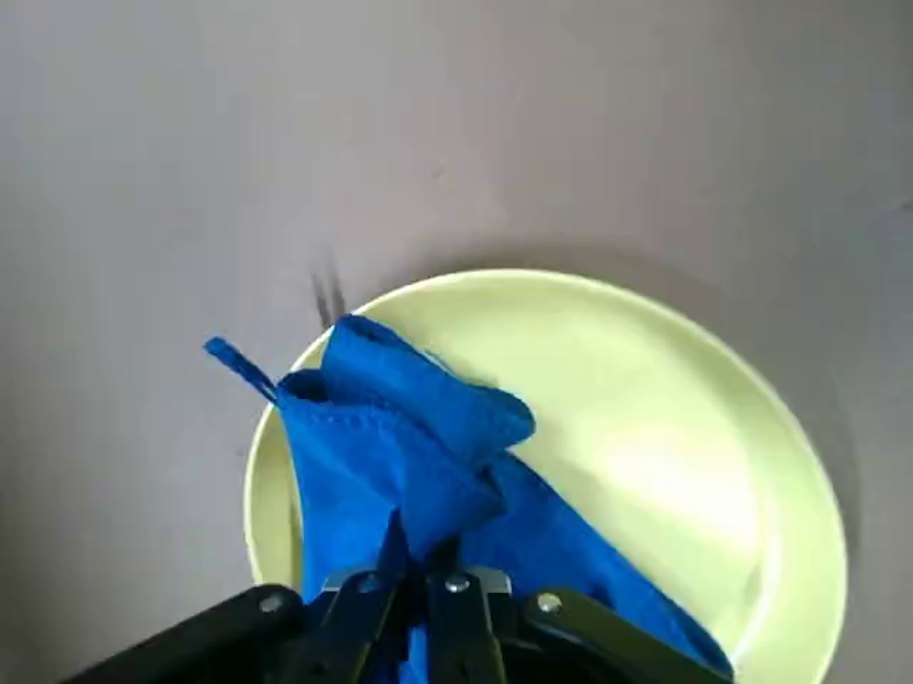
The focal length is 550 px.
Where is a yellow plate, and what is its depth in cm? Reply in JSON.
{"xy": [664, 438], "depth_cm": 16.7}
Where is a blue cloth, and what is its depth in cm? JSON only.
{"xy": [391, 433], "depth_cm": 13.4}
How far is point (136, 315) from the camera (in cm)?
21.0
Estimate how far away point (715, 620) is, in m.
0.174
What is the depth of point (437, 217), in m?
0.175
